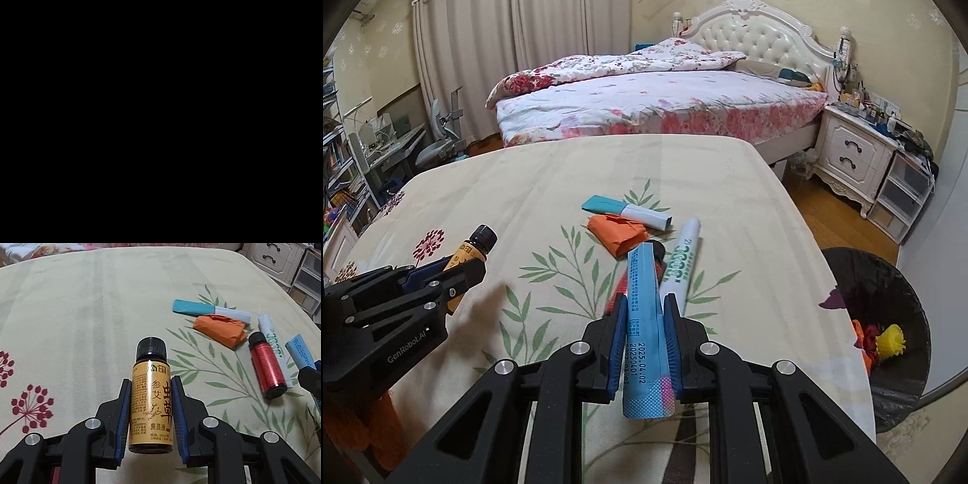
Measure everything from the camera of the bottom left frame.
width (the yellow bottle at [151, 403]): 0.021 meters.
the yellow bottle at [151, 403] camera distance: 0.097 meters.
